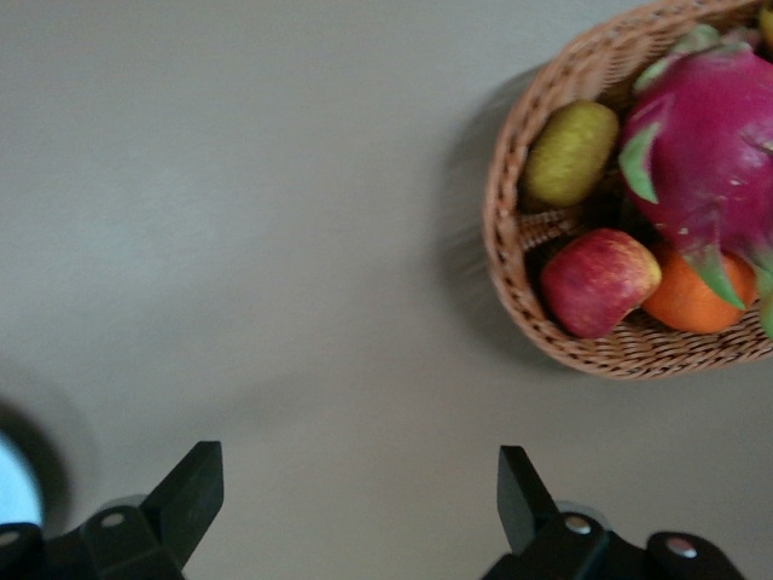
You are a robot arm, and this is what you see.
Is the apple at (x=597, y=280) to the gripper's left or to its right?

right

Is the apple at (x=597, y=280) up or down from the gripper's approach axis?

up

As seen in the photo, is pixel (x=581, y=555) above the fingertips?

no

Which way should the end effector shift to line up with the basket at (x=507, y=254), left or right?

right

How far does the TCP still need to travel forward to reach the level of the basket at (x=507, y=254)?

14.6 cm

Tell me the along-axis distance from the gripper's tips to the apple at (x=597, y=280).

13.6 cm

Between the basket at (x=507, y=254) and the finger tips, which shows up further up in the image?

the basket at (x=507, y=254)

